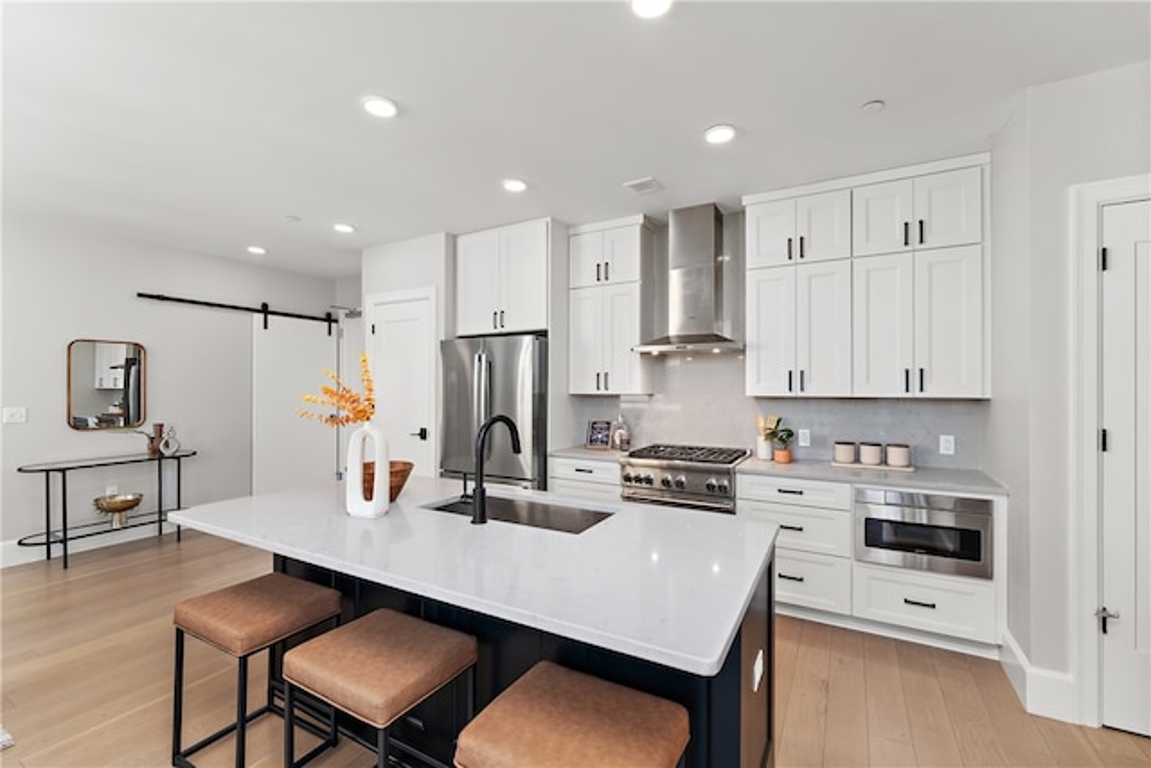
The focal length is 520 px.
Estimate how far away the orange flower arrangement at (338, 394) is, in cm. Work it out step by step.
Endpoints: (297, 410), (375, 410)
True size ≈ 30.6 cm
Size in pixels = 375 - 297 = 78 px
Distance = focal length × true size / size in pixels = 520 × 30.6 / 78 = 204.0 cm
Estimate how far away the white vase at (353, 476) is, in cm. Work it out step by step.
Endpoints: (366, 422), (367, 518)
True size ≈ 36.4 cm
Size in pixels = √((367 - 366)² + (518 - 422)²) = 96 px
Distance = focal length × true size / size in pixels = 520 × 36.4 / 96 = 197.2 cm
